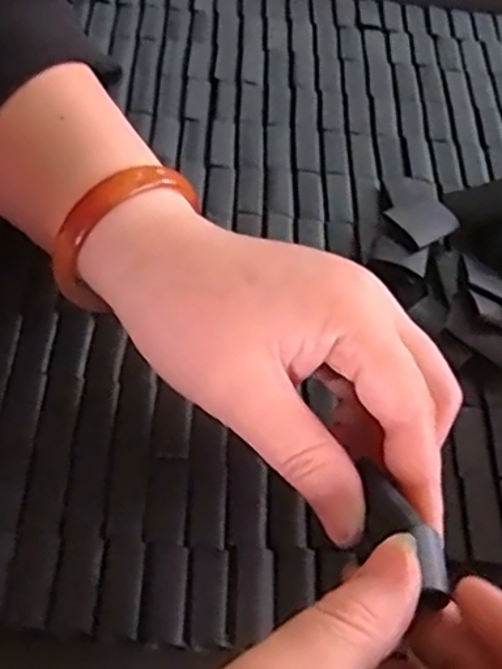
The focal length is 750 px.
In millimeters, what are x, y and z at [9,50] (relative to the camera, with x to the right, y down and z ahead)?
(-100, -118, 298)

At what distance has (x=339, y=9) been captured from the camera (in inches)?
18.40

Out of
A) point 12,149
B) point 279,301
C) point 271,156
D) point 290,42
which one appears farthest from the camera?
point 290,42

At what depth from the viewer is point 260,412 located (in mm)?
237

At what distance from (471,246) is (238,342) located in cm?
17.6

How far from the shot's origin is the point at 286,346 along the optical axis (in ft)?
0.768

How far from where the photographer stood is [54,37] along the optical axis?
0.310 metres

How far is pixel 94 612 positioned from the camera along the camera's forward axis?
26.4cm

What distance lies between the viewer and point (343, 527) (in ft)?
0.775

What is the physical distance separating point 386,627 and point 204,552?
0.313ft

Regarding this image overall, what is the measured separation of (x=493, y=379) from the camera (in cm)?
33.2

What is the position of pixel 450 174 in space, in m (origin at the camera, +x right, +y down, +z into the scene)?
(0.105, -0.085, 0.400)

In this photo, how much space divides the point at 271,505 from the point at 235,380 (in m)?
0.074

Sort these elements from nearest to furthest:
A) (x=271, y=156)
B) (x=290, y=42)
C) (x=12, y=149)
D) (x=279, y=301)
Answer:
(x=279, y=301)
(x=12, y=149)
(x=271, y=156)
(x=290, y=42)

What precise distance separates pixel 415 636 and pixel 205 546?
8.5 cm

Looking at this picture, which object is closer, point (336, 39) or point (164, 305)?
point (164, 305)

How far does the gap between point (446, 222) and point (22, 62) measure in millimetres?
205

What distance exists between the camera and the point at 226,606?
0.886 feet

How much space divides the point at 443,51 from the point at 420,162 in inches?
4.02

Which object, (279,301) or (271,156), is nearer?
(279,301)

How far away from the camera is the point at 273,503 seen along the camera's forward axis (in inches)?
11.48

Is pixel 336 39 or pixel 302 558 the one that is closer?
pixel 302 558

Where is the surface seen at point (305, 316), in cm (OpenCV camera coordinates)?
(1.6, -0.6, 23.2)
